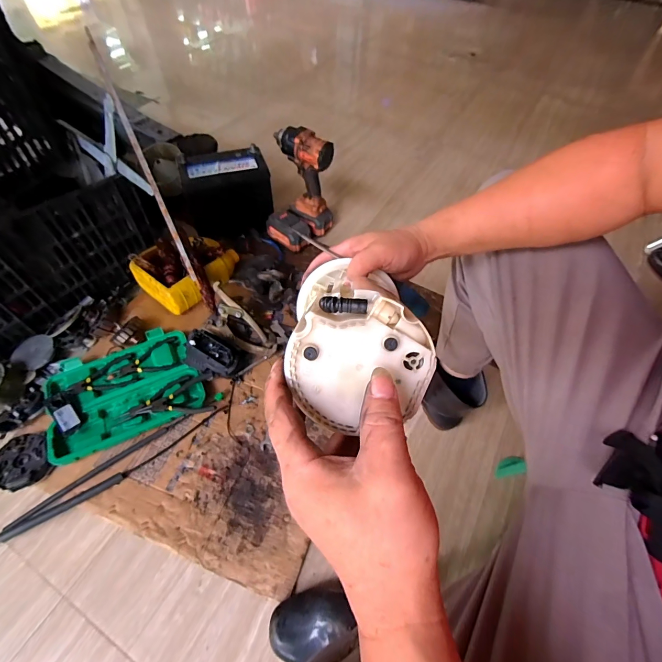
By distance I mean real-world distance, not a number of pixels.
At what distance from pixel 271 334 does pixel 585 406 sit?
0.623 metres

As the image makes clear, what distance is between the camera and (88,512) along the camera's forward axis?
2.132 ft

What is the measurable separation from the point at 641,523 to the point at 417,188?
48.56 inches

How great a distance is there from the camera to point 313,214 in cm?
104.0

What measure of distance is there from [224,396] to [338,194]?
2.694 ft

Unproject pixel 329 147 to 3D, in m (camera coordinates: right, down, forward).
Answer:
(-0.003, -0.473, 0.896)

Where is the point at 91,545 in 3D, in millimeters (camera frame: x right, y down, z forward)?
(-436, 391, 632)

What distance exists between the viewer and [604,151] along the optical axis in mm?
329

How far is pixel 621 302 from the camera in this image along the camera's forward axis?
0.385 metres

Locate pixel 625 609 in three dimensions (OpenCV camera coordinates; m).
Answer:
(0.205, 0.194, 0.242)

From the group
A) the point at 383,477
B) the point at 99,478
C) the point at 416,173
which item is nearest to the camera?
the point at 383,477

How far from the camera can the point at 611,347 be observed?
1.200ft

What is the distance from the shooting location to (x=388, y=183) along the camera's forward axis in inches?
50.85

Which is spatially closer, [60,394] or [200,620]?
[200,620]

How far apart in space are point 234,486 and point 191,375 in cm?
26.4

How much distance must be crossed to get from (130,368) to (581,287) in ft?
2.807

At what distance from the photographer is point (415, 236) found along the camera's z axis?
38.2 cm

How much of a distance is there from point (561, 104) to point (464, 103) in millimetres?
571

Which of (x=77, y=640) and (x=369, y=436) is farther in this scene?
(x=77, y=640)

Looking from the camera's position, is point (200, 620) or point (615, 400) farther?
point (200, 620)

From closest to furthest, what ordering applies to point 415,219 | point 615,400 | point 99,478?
point 615,400, point 99,478, point 415,219

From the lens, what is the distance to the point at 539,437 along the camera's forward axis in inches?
13.79

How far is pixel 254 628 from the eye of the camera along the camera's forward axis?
1.833 ft
